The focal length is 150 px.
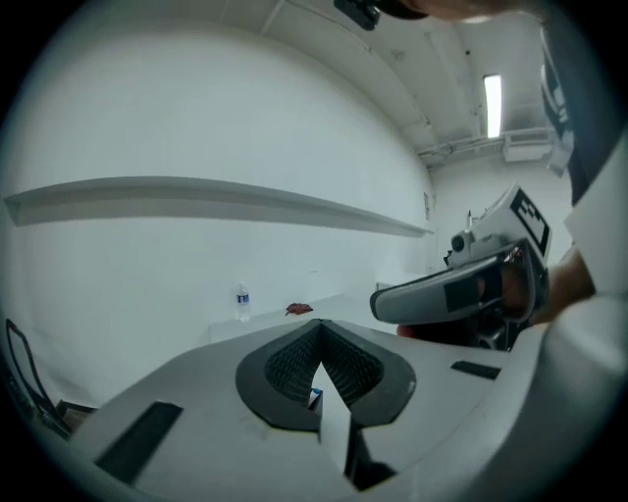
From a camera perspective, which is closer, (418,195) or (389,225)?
(389,225)

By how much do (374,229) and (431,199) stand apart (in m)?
2.40

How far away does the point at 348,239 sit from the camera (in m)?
1.17

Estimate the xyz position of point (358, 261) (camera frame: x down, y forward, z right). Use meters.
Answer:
(0.095, 1.254, 0.377)

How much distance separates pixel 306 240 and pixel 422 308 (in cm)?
86.8

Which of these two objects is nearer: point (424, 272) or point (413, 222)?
point (413, 222)

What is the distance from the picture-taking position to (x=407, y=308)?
3.30 inches

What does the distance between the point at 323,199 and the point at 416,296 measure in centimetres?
81.3

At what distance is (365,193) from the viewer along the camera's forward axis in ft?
3.54

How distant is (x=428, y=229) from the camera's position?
7.604ft

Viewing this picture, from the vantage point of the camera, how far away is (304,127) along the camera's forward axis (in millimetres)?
728

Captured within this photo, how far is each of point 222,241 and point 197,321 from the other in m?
0.42

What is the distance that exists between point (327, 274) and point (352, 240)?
0.36 metres

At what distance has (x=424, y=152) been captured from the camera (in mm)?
2091

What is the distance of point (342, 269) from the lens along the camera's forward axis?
1140 mm

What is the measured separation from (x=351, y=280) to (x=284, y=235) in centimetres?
70.3

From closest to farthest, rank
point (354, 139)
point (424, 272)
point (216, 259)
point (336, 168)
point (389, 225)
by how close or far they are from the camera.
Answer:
1. point (216, 259)
2. point (336, 168)
3. point (354, 139)
4. point (389, 225)
5. point (424, 272)

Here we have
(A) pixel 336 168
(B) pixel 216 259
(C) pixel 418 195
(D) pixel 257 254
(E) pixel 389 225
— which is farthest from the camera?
(C) pixel 418 195

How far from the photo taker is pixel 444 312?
71 millimetres

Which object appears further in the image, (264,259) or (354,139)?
(354,139)

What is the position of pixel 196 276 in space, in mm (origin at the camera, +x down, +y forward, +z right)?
(119, 576, -551)

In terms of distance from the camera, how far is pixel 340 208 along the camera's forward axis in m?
1.01

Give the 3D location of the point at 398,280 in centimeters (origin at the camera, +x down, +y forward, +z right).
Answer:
(31.9, 141.1, 87.2)
